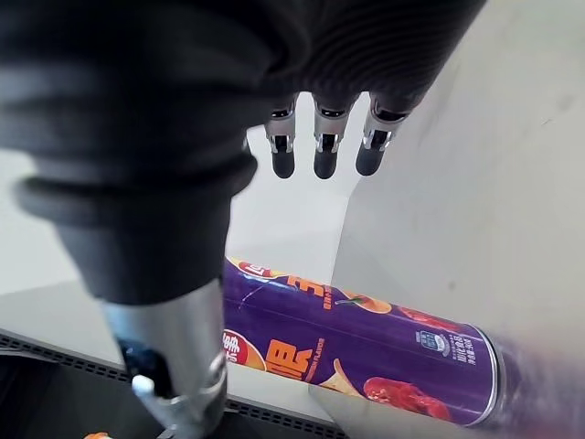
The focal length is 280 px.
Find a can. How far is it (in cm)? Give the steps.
Position in the image: (350, 343)
Edges: (343, 392), (370, 297)
Apparent span = sqrt((370 - 343)^2 + (392 - 297)^2) = 99 px
Real span ≈ 6.2 cm
Depth = focal length * real span / apparent span = 280 * 6.2 / 99 = 17.5 cm
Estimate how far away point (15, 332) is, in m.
0.688
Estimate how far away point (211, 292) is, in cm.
7.2
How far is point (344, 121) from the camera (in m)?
0.147
